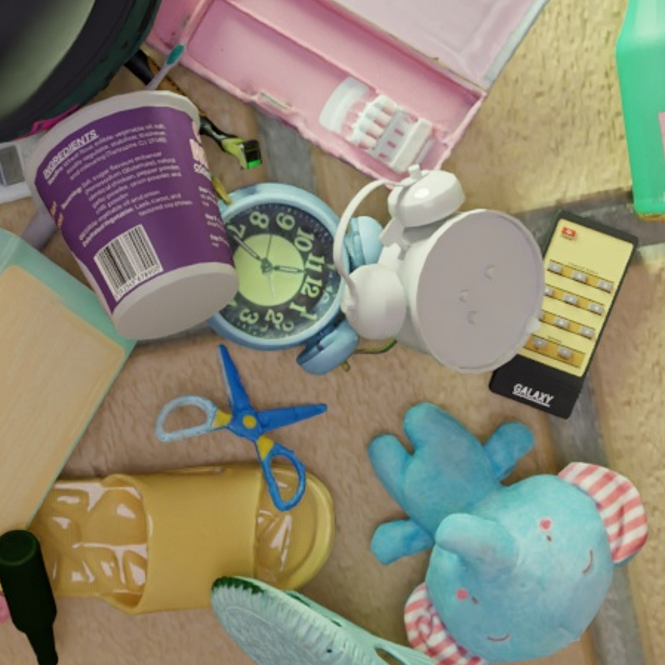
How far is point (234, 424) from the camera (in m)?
0.924
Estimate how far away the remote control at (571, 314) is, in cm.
92.4
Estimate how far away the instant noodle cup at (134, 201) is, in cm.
86.7
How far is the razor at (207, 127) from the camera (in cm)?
93.8
